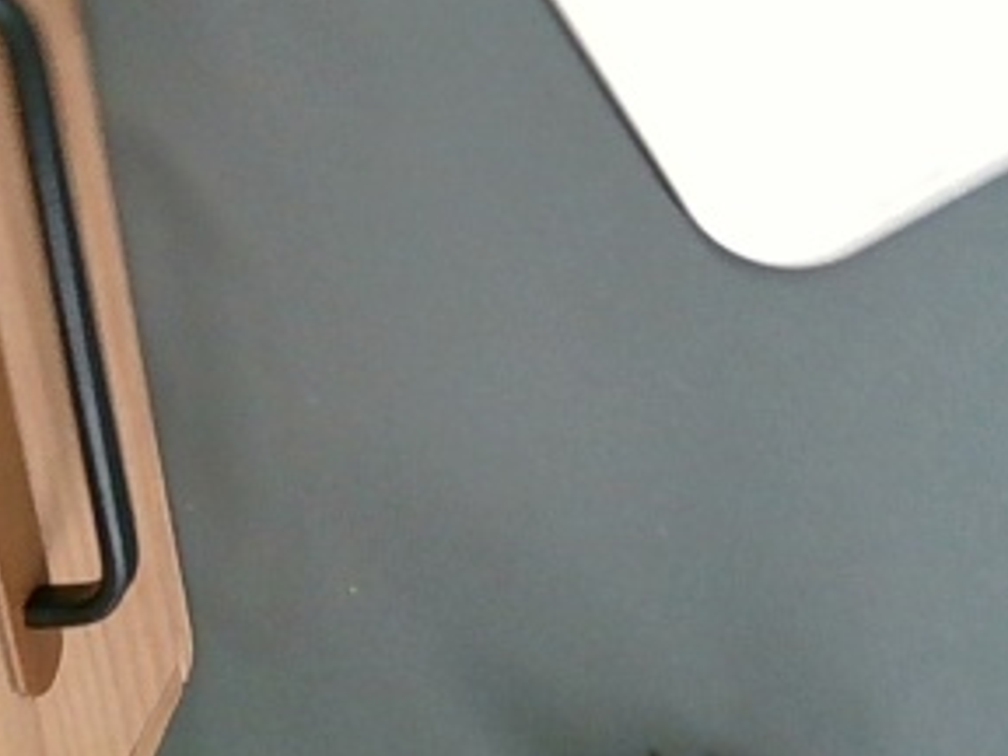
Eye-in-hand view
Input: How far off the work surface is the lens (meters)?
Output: 0.433
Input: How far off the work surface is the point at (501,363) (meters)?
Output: 0.000
